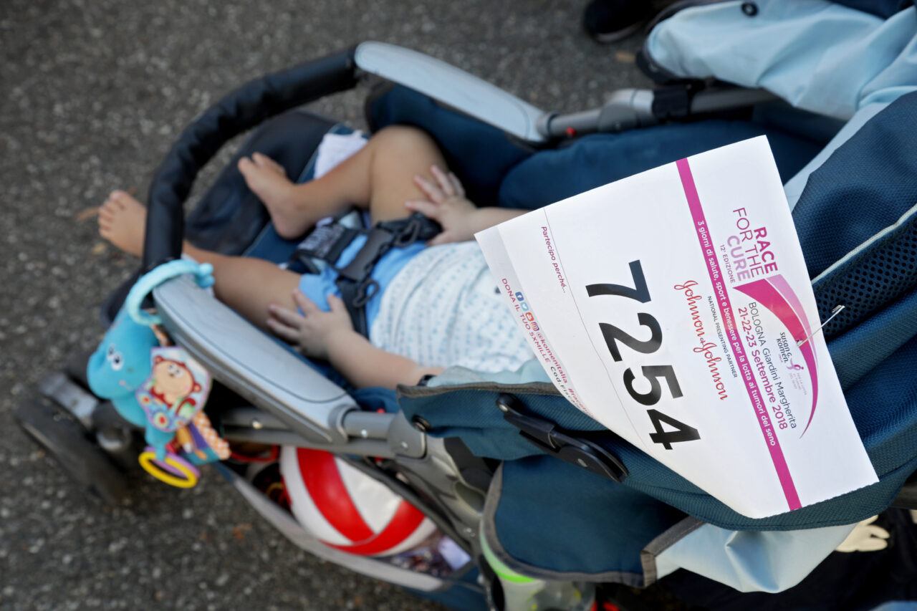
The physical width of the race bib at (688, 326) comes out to 17.0cm.
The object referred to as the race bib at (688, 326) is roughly 24.9cm long.
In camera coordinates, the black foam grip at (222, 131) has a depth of 111.0cm.
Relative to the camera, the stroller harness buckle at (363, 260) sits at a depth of 117.6cm.
